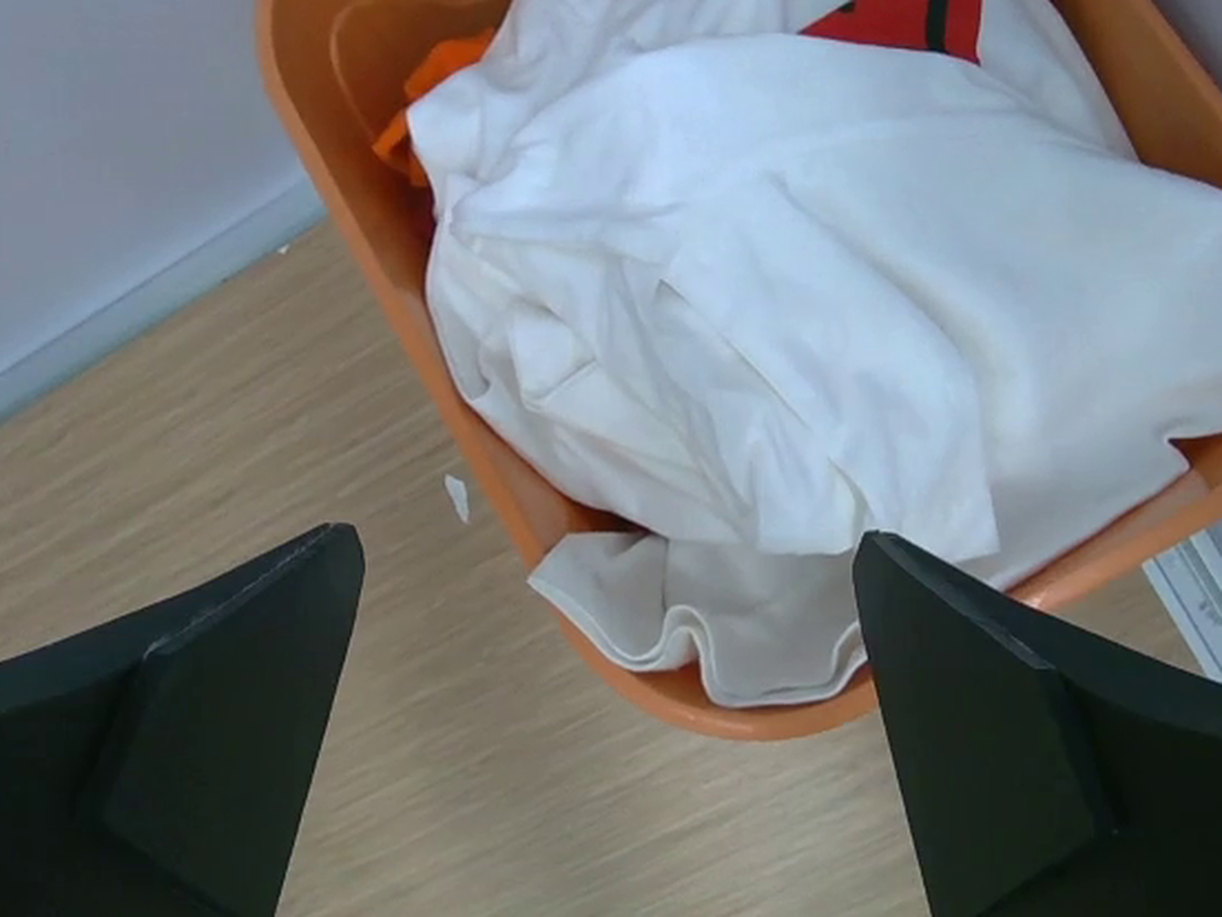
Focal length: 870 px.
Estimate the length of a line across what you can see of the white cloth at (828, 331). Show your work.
Physical size ≈ 30.3 cm
Edges: (509, 18), (1054, 553)
Apparent size = sqrt((1054 - 509)^2 + (553 - 18)^2) = 764 px
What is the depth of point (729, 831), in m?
0.454
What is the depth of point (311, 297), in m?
0.527
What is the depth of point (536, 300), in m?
0.312
